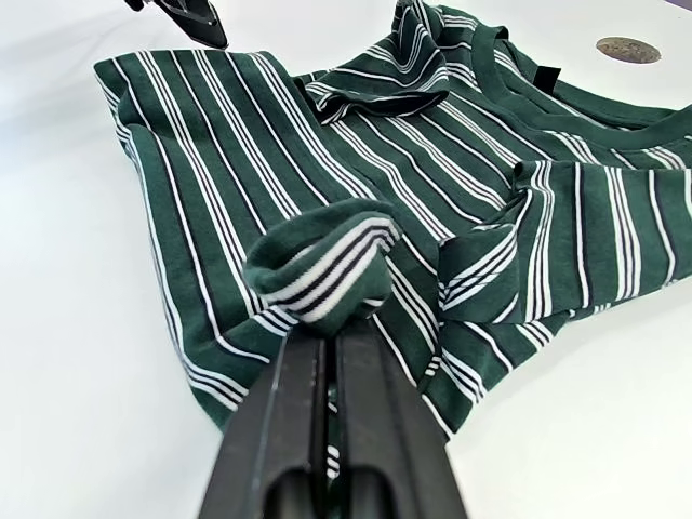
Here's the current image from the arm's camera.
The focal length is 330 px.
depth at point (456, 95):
10 inches.
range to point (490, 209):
7 inches.
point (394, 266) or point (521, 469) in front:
Point (521, 469).
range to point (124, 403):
6 inches.
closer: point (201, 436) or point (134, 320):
Point (201, 436).
